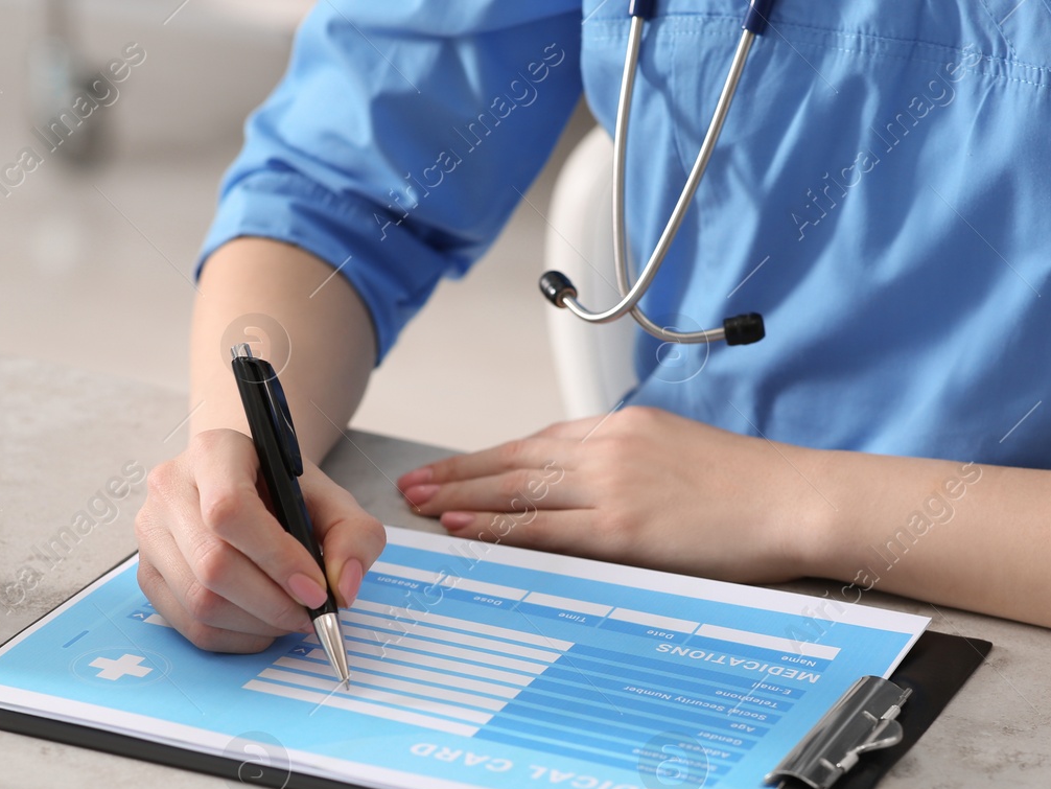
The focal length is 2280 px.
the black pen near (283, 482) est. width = 1 cm
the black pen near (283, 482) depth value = 72 cm
